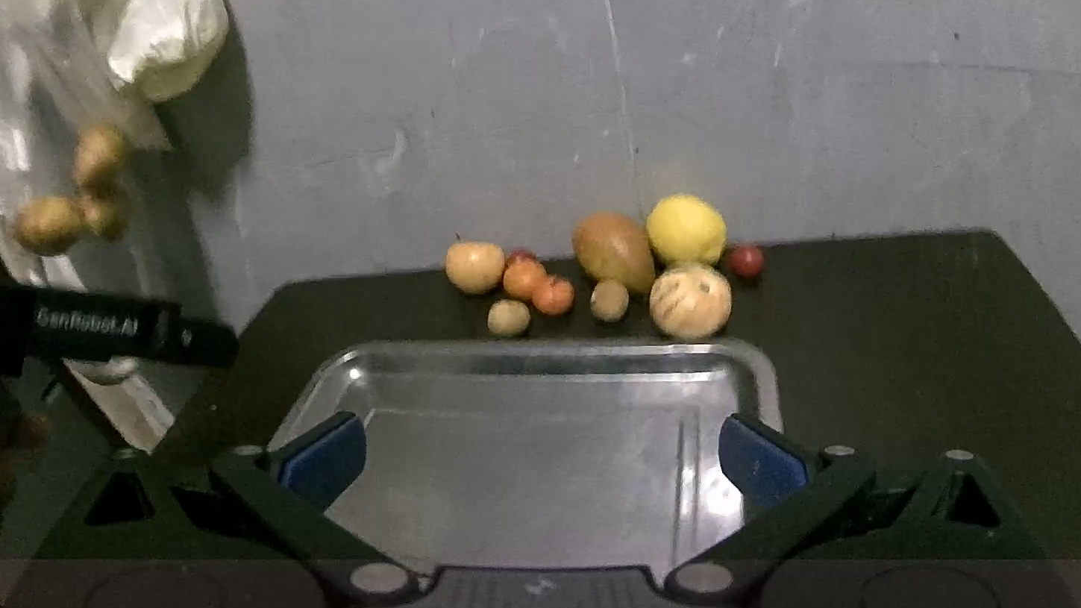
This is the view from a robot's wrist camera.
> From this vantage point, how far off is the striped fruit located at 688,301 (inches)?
Around 12.8 in.
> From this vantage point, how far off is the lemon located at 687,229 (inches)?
Around 15.0 in.
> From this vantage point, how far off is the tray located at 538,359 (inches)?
Around 13.7 in.
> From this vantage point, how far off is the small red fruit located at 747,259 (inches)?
Around 14.7 in.
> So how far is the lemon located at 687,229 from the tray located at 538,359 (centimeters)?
Around 14.2 cm.
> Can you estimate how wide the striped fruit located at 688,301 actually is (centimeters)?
Around 5.3 cm.
